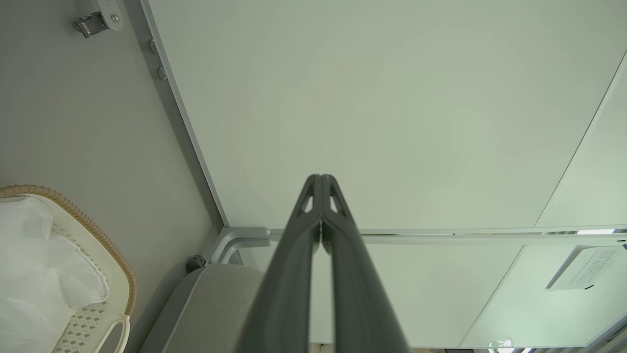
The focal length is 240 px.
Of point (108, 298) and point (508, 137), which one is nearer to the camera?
point (108, 298)

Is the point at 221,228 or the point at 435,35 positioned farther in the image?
the point at 221,228

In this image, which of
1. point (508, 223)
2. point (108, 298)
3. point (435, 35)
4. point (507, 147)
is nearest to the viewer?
point (108, 298)

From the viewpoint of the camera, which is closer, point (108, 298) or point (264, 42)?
point (108, 298)

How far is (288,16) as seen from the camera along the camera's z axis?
560 millimetres

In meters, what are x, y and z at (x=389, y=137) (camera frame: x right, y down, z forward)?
(0.213, -0.137, 0.671)

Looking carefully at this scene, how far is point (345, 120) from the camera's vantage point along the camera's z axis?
0.67 meters

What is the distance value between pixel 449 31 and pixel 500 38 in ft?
0.39

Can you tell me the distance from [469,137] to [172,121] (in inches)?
35.04

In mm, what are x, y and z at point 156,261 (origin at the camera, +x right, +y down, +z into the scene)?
(-440, 210, 646)

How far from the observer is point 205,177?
2.815 ft

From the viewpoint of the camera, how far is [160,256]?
26.05 inches

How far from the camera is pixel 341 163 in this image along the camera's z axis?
73.3 cm

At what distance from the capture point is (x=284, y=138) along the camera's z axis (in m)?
0.71

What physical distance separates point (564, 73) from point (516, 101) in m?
0.12

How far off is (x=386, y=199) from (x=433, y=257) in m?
0.30

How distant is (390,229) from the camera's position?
2.732 feet

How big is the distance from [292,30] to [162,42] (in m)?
0.34

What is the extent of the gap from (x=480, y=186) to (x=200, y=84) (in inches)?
34.15

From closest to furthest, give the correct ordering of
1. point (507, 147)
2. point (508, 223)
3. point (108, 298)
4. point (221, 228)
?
point (108, 298) < point (507, 147) < point (508, 223) < point (221, 228)

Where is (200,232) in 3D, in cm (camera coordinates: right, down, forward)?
(-41.8, 17.1, 86.6)

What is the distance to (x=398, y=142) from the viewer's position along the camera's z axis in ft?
2.22

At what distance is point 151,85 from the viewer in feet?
2.21
